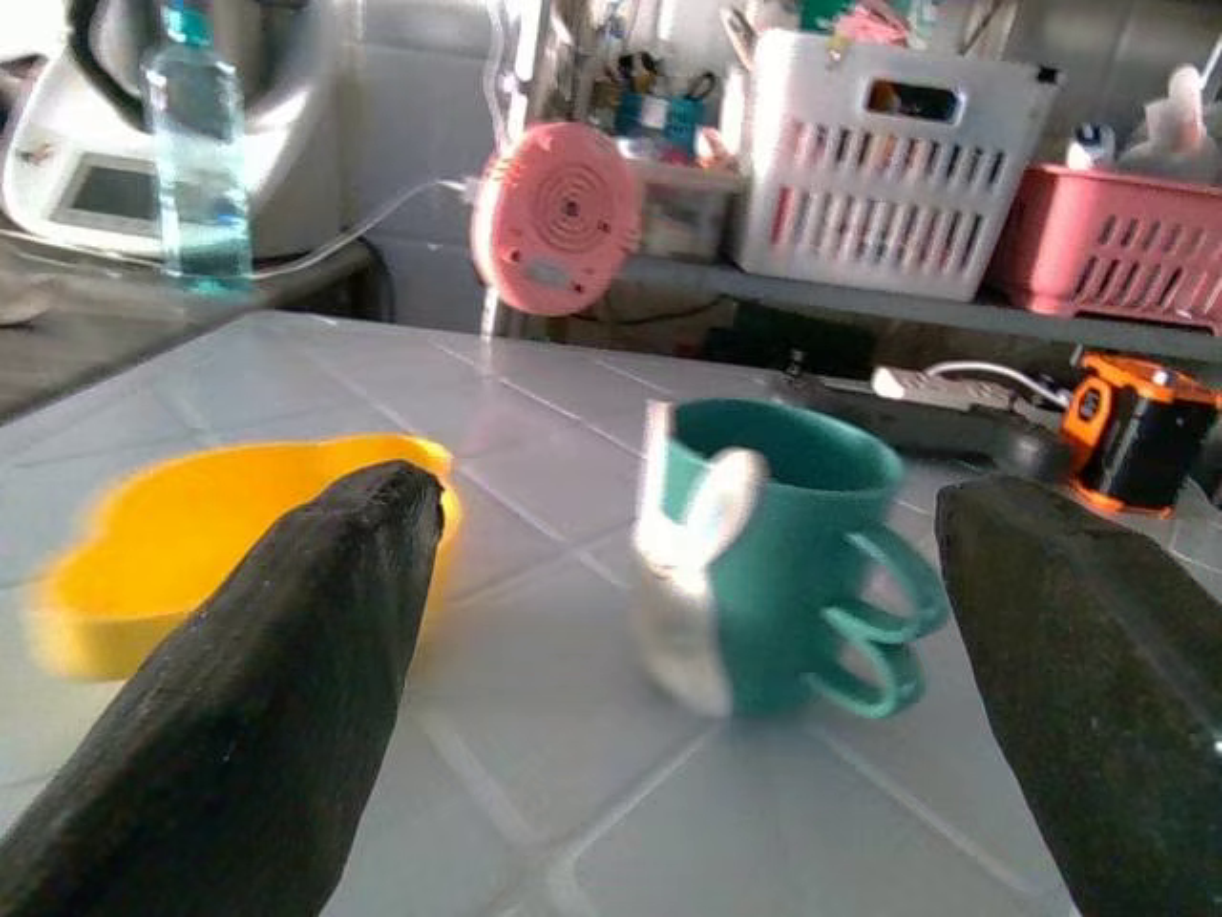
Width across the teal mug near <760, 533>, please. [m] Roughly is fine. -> 0.09 m.
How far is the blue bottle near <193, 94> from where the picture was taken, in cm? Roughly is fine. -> 63 cm.
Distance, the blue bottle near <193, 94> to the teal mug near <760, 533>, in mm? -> 646 mm.
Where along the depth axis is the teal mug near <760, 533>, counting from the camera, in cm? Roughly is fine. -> 22 cm.
